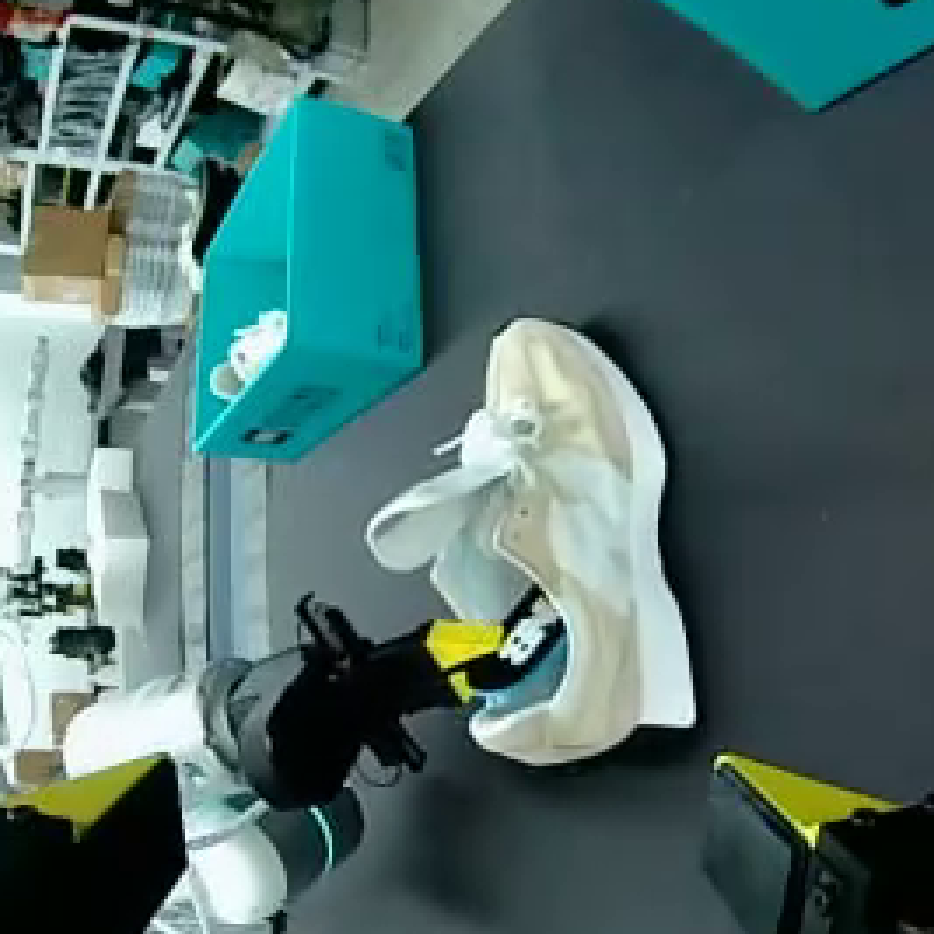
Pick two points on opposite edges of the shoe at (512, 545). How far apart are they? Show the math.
Physical size ≈ 16.4 cm
Edges: (378, 562), (655, 527)
Apparent size = √((655 - 378)² + (562 - 527)²) = 279 px
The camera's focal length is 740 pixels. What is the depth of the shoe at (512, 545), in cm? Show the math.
Depth = focal length × physical size / apparent size = 740 × 16.4 / 279 = 43.5 cm
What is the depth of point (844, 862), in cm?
6.5
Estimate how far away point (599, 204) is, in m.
0.487
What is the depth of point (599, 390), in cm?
43.1
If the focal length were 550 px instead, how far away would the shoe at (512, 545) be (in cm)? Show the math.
Depth = focal length × physical size / apparent size = 550 × 16.4 / 279 = 32.3 cm
